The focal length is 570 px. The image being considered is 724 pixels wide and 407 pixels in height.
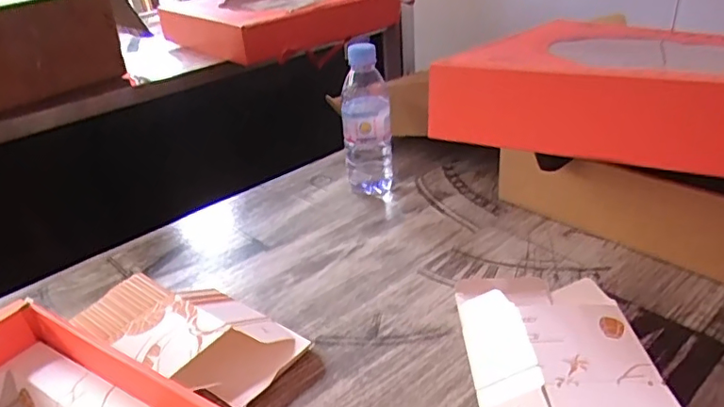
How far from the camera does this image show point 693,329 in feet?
1.560

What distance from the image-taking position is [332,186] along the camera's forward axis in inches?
29.56

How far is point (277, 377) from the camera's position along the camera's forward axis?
45.4cm

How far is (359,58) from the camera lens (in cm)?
64.6

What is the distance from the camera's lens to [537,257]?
22.65 inches

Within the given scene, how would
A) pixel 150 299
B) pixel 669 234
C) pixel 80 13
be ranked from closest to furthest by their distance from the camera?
pixel 150 299 → pixel 669 234 → pixel 80 13

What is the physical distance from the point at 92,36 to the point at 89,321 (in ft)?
2.125

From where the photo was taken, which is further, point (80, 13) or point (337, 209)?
point (80, 13)

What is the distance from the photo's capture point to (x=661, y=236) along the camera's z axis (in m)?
0.574

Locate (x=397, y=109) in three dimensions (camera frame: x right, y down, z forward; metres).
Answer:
(0.045, -0.120, 0.726)

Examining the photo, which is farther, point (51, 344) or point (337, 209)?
point (337, 209)

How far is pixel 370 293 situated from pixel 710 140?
1.017 feet

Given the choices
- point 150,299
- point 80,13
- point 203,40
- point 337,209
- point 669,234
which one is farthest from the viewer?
point 203,40

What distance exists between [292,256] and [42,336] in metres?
0.244

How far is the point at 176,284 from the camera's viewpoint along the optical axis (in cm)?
59.4

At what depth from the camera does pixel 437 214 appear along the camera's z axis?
2.183 ft

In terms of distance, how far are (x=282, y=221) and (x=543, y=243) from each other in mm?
300

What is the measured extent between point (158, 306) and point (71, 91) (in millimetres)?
698

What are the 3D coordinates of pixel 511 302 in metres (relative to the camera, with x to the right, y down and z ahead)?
(0.127, 0.084, 0.480)

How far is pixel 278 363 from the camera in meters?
0.464

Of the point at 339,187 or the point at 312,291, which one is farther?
the point at 339,187

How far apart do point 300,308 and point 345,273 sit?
0.228ft

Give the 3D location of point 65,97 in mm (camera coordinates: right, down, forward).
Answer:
(-542, -194, 1034)
